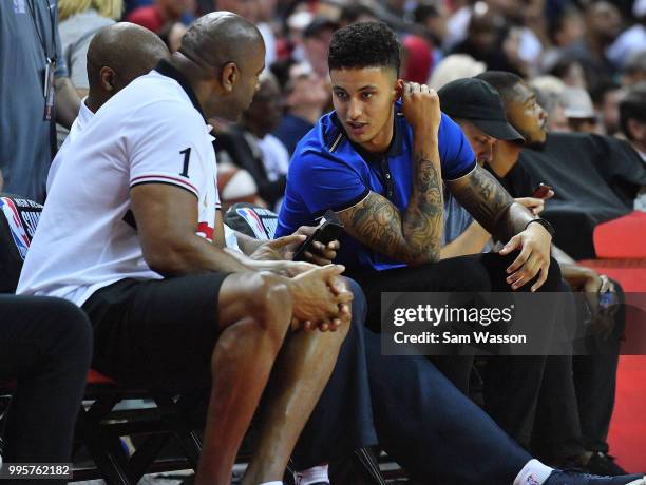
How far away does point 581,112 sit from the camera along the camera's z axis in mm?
16047

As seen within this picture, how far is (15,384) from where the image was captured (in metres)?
6.41

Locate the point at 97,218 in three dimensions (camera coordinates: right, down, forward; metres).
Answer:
(-0.63, -0.07, 6.47)

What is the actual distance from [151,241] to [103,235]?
38 cm

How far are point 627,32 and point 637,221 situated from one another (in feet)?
54.0

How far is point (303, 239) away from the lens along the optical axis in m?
7.25

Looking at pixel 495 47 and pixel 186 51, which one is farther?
pixel 495 47

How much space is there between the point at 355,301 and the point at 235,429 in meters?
0.97

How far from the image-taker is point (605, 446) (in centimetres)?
920

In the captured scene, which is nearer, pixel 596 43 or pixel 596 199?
pixel 596 199

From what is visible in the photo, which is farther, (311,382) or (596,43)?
(596,43)

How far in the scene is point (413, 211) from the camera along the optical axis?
25.5 ft

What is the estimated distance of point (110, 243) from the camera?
6492 mm

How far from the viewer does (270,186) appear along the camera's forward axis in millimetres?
14078

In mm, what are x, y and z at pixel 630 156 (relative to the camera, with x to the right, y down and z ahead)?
(1648, -461, 12422)

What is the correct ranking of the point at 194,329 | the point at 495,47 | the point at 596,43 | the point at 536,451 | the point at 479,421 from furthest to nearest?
the point at 596,43 > the point at 495,47 > the point at 536,451 > the point at 479,421 > the point at 194,329

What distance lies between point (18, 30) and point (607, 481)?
3.04 metres

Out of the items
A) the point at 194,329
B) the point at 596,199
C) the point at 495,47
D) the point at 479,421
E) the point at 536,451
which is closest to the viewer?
the point at 194,329

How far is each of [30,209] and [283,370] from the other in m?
1.42

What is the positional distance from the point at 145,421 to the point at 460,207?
2264mm

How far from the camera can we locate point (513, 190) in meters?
10.4

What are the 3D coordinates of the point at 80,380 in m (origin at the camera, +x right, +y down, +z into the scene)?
(-0.61, 0.35, 5.86)

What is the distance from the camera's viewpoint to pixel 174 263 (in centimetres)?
618
